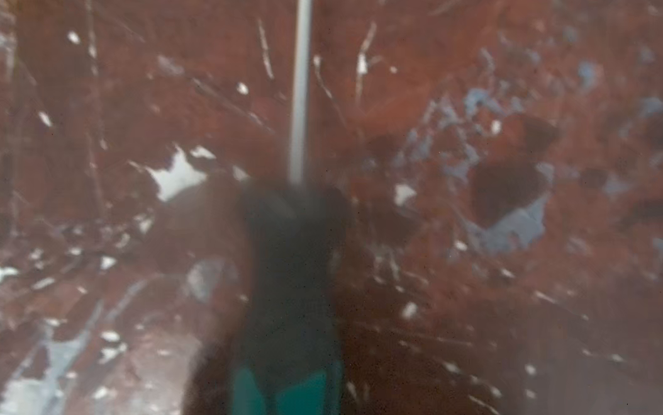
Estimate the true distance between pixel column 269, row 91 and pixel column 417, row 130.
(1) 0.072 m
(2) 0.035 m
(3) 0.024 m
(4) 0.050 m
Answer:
2
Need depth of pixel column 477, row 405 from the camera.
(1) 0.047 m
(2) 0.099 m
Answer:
2
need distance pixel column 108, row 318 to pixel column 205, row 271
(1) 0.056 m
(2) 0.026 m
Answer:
2
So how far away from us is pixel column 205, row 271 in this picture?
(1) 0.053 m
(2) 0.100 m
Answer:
2
